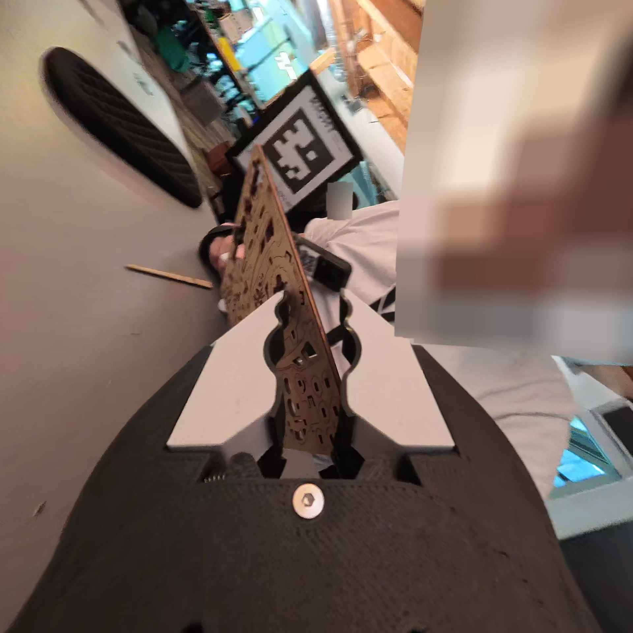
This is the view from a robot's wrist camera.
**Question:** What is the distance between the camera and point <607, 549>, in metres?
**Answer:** It's roughly 1.848 metres from the lens.

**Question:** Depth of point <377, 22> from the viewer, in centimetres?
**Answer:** Its depth is about 446.5 centimetres.

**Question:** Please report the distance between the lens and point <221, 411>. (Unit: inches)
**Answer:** Depth: 2.8 inches.

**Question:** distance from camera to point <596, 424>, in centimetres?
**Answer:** Roughly 307.7 centimetres.

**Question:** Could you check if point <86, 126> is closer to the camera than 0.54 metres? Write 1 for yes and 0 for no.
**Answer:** 1

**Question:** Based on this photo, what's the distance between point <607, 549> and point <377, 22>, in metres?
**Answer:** ~7.132 metres

